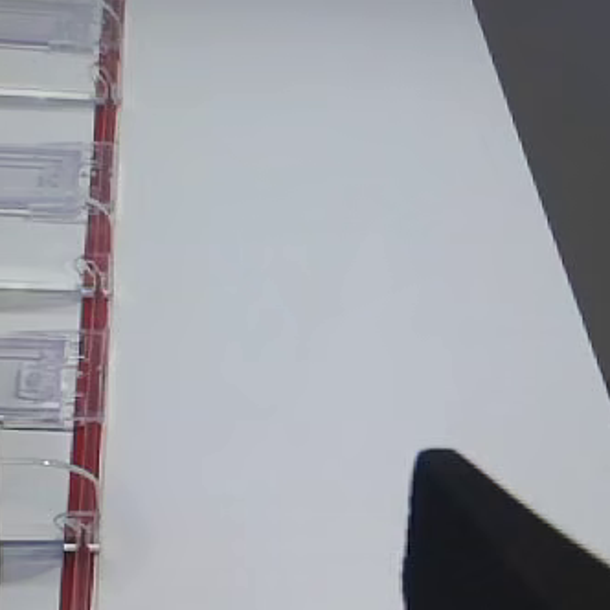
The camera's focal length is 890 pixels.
> L/R offset to the red strip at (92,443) from the tips?
A: left by 4 centimetres
B: right by 4 centimetres
A
> Robot, how far forward along the tool axis is the red strip from your fingertips?
A: 45 centimetres
B: 17 centimetres
C: 11 centimetres
D: 28 centimetres
B
